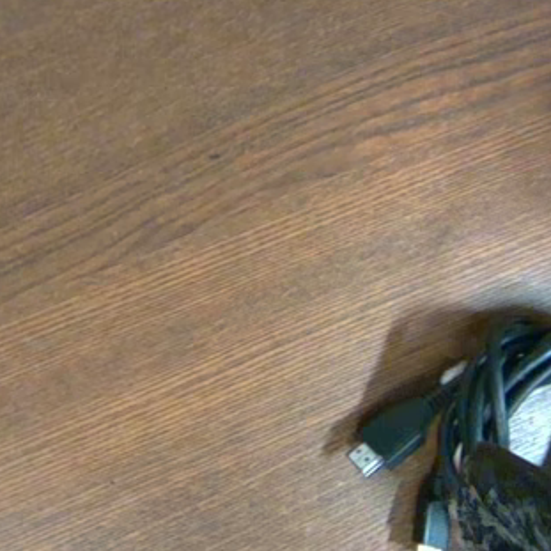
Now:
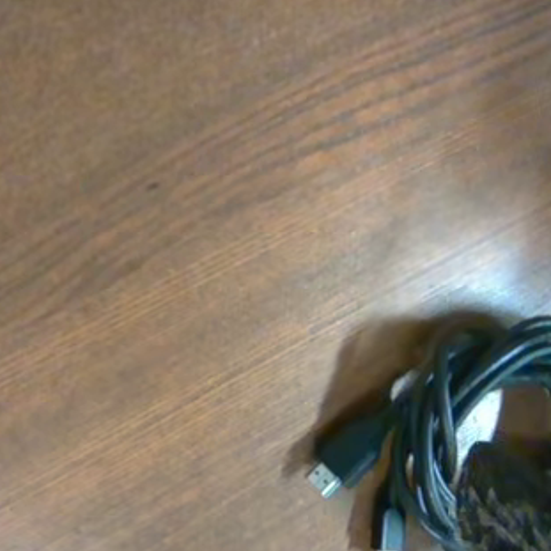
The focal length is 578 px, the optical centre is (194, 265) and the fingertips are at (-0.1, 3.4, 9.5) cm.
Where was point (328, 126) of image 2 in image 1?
[388, 113]
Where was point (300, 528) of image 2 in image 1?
[338, 511]
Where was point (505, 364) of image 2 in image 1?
out of view
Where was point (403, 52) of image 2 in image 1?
[466, 49]
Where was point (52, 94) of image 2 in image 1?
[128, 66]
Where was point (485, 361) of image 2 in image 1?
[541, 347]
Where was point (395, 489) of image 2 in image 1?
[441, 481]
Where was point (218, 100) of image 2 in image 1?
[283, 82]
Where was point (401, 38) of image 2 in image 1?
[465, 36]
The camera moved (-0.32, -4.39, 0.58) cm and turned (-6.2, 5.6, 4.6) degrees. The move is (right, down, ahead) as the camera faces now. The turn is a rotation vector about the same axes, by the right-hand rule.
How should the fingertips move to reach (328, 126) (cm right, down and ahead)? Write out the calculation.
In image 1: (388, 113)
Lens distortion: small
Corrected for the turn = (388, 113) rotated by (6.2, -5.6, -4.6) degrees = (317, 36)
Disparity in y = 36 - 126 = -90 px
Pixels from centre = 36 - 265 = -229 px
Depth = (focal length * move down - pixels from centre * move ahead) / disparity = (578 * (-4.39) - (-229) * 0.58) / (-90) = (-2537.42 - (-132.82)) / (-90) = -2404.6 / (-90) = 26.7 cm
Right of the camera = (x - centre x) * depth / focal length = (328 - 194) * 26.7 / 578 = 6.2 cm
Down from the camera = (y - centre y) * depth / focal length = (126 - 265) * 26.7 / 578 = -6.4 cm
From the fingertips = (right, down, depth) - fingertips = (6.2, -6.4, 26.7) - (-0.1, 3.4, 9.5) = (6.3, -9.8, 17.2) cm
Between the fingers? no
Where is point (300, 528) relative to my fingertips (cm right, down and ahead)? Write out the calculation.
In image 1: (338, 511)
Lens distortion: small
Corrected for the turn = (338, 511) rotated by (6.2, -5.6, -4.6) degrees = (291, 427)
Disparity in y = 427 - 528 = -101 px
Pixels from centre = 427 - 265 = 162 px
Depth = (focal length * move down - pixels from centre * move ahead) / disparity = (578 * (-4.39) - 162 * 0.58) / (-101) = (-2537.42 - 93.96) / (-101) = -2631.38 / (-101) = 26.1 cm
Right of the camera: about 4.8 cm
Down from the camera: about 12.0 cm
From the fingertips = (right, down, depth) - fingertips = (4.8, 12.0, 26.1) - (-0.1, 3.4, 9.5) = (4.9, 8.6, 16.6) cm
Between the fingers? no
